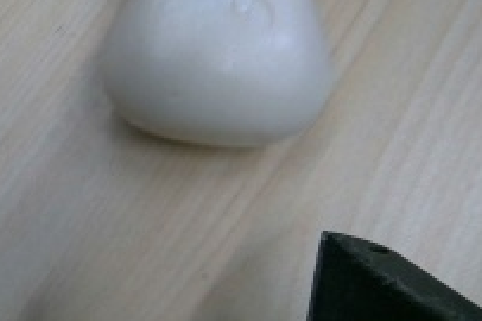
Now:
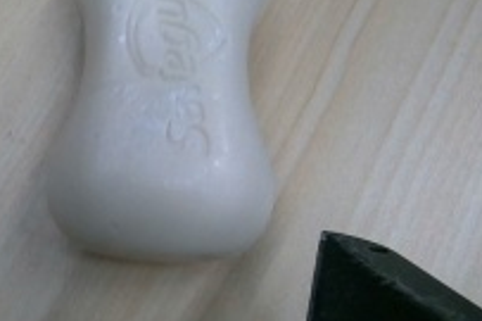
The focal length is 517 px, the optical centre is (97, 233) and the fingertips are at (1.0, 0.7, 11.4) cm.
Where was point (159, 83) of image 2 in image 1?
out of view
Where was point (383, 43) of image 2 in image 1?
out of view
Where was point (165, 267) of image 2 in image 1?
[214, 154]
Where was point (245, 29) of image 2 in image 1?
out of view
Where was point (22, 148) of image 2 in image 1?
[72, 42]
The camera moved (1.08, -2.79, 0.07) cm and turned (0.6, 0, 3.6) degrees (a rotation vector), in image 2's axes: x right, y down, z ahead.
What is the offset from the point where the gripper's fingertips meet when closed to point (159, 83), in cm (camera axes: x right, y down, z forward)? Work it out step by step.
In image 1: out of view, so can't triangulate
Depth ≈ 11.1 cm
Right of the camera = (x − centre x) × depth ÷ focal length = (159 − 97) × 11.1 ÷ 517 = 1.3 cm
Down from the camera = (y − centre y) × depth ÷ focal length = (83 − 233) × 11.1 ÷ 517 = -3.2 cm
Offset = (right, down, depth) − fingertips = (1.3, -3.2, 11.1) − (1.0, 0.7, 11.4) = (0.3, -3.9, -0.3) cm
Between the fingers? no
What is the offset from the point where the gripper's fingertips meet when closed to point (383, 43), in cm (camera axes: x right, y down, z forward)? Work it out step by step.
In image 1: out of view, so can't triangulate
Depth ≈ 14.6 cm
Right of the camera = (x − centre x) × depth ÷ focal length = (383 − 97) × 14.6 ÷ 517 = 8.1 cm
Down from the camera = (y − centre y) × depth ÷ focal length = (43 − 233) × 14.6 ÷ 517 = -5.4 cm
Offset = (right, down, depth) − fingertips = (8.1, -5.4, 14.6) − (1.0, 0.7, 11.4) = (7.1, -6.1, 3.2) cm
Between the fingers? no
